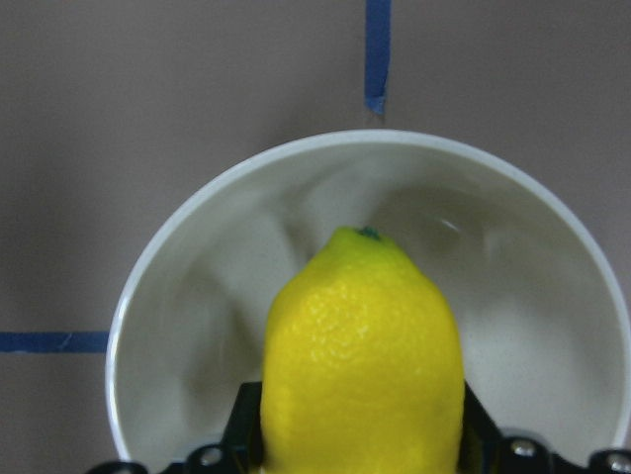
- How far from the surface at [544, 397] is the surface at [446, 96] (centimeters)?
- 11.7 centimeters
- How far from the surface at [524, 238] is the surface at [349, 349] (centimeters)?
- 6.9 centimeters
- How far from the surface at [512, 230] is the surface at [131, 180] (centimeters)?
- 15.0 centimeters
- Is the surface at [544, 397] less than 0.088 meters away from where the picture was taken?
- no
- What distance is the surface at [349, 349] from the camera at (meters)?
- 0.123 meters
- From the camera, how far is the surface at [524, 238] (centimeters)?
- 14.6 centimeters
